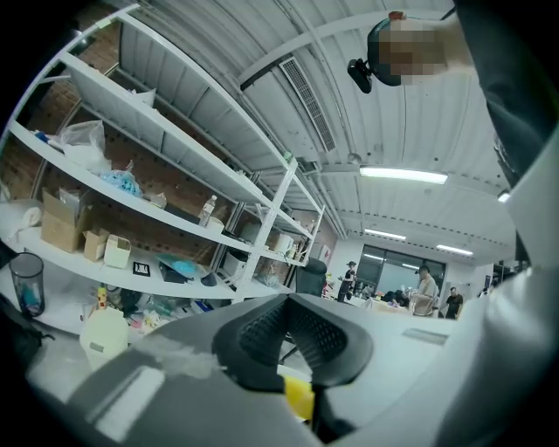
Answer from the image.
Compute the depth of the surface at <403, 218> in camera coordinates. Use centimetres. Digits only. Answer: 264.2
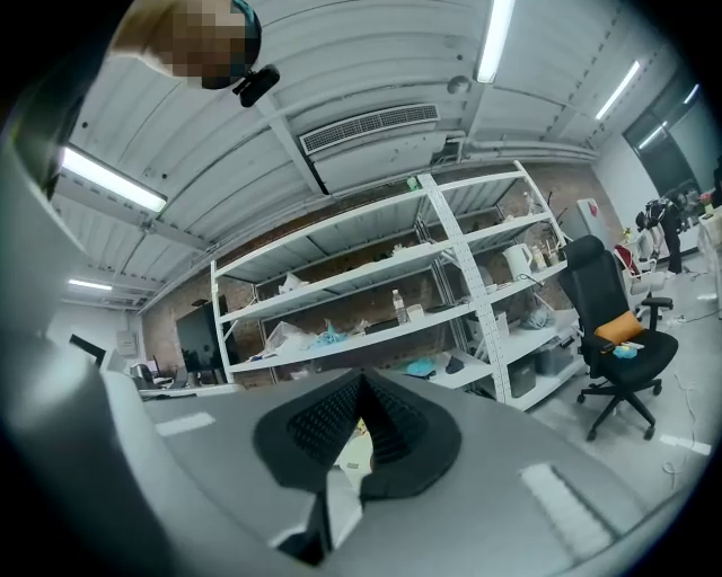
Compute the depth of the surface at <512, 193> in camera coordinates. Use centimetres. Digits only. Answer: 158.3
